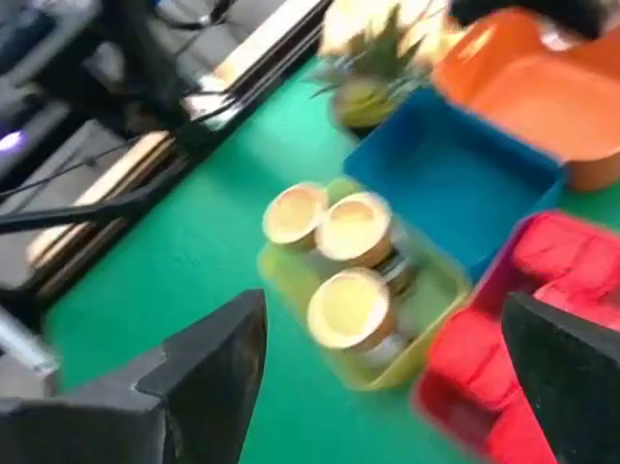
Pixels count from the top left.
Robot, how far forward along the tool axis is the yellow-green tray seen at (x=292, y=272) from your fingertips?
323 mm.

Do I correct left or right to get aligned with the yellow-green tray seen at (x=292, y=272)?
Left.

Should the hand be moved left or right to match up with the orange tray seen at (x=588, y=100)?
Right.

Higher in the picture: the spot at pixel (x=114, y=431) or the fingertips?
The fingertips.

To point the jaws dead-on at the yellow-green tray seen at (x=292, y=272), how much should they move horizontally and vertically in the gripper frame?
Left by 70 mm, then down by 144 mm.

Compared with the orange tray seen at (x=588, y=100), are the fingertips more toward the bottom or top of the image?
Bottom.

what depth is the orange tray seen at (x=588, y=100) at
441 mm.

